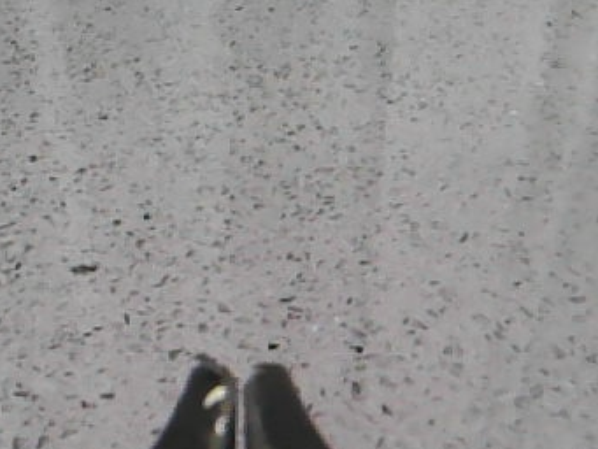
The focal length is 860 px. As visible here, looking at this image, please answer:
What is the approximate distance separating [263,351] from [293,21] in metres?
0.15

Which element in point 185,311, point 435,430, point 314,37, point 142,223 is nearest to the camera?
point 435,430

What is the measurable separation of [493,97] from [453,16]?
5.3 centimetres

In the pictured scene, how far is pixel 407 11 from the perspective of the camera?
29.5 cm

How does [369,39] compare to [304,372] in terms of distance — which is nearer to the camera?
[304,372]

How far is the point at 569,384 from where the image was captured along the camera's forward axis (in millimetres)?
170

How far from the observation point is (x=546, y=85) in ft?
0.85

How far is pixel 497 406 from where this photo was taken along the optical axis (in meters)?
0.17

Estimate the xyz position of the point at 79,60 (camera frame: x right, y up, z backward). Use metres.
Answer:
(-0.070, 0.052, -0.267)

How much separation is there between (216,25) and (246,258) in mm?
120

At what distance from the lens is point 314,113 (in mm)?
245

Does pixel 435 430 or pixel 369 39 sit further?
pixel 369 39

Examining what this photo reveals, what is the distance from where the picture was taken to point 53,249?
197 mm

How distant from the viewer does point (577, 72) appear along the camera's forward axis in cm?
26.4

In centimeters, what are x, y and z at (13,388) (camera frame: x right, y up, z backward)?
(-5.6, -3.2, -16.6)

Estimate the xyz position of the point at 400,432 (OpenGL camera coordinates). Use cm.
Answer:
(1.8, -3.8, -16.0)

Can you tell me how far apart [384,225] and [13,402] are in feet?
0.30

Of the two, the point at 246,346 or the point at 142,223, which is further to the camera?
the point at 142,223

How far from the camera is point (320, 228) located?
205mm

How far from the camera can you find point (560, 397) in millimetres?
168

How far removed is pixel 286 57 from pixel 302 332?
4.66 inches

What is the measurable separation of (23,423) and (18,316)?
0.03 metres

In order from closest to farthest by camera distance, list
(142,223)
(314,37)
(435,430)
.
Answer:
(435,430) < (142,223) < (314,37)
